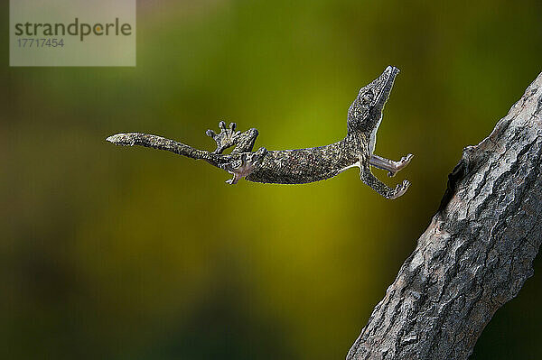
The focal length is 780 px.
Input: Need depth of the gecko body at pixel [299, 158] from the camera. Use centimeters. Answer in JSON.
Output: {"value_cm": 48.8}
